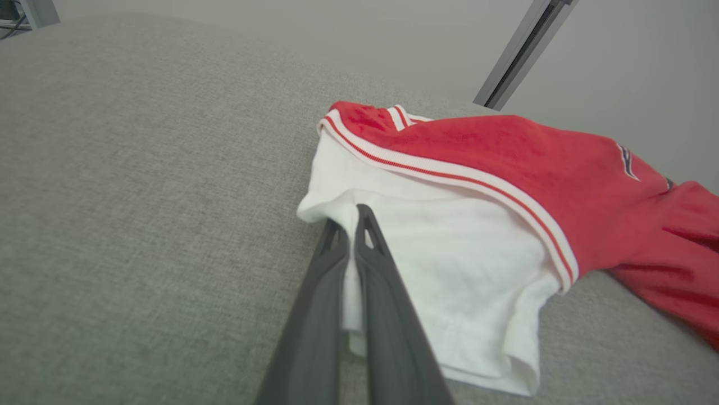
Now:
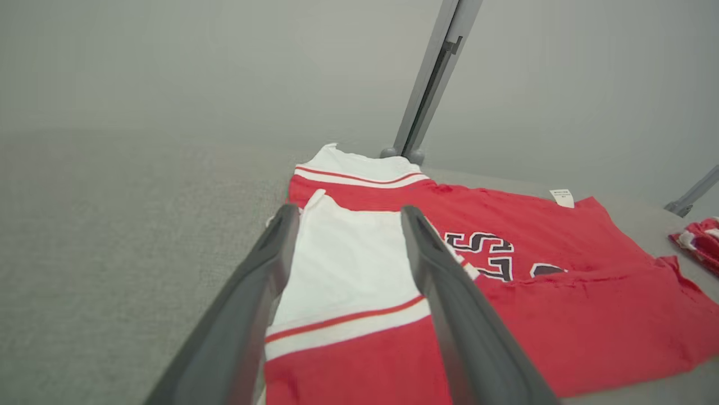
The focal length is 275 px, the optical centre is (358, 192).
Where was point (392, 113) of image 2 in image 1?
[480, 64]
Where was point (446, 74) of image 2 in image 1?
[553, 27]
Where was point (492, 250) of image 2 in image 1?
hidden
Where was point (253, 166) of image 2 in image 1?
[343, 70]
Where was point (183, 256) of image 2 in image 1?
[278, 123]
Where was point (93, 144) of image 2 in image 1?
[193, 25]
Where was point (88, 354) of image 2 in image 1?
[185, 177]
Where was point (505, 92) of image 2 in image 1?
[616, 60]
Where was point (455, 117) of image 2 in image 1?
[550, 81]
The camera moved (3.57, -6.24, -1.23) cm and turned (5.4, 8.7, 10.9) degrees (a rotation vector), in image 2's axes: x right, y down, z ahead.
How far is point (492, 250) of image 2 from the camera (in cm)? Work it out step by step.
In image 1: hidden, so can't triangulate
Estimated depth ≈ 25.5 cm
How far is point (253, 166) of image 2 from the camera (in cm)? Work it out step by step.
In image 1: (343, 70)
Lens distortion: small
Without the rotation = (343, 70) rotated by (-5.4, -8.7, -10.9) degrees = (282, 106)
Disparity in y = 106 − 166 = -60 px
Pixels from centre = 106 − 192 = -86 px
Depth = (focal length × move down − pixels from centre × move ahead) ÷ disparity = (275 × (-6.24) − (-86) × (-1.23)) ÷ (-60) = (-1716 − 105.78) ÷ (-60) = -1821.78 ÷ (-60) = 30.4 cm
